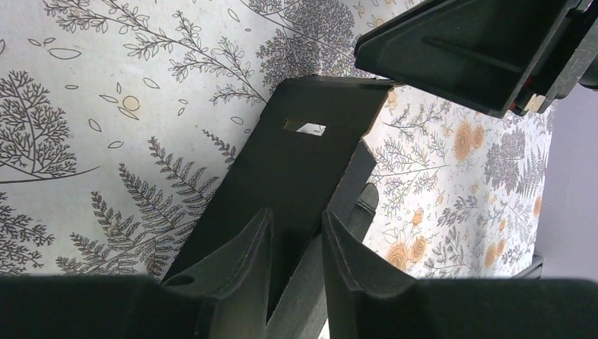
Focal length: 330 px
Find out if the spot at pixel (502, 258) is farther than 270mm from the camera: Yep
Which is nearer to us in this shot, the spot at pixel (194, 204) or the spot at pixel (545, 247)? spot at pixel (194, 204)
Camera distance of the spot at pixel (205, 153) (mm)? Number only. 187
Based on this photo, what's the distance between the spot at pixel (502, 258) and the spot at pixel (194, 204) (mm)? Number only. 541
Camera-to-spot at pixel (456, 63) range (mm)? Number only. 166
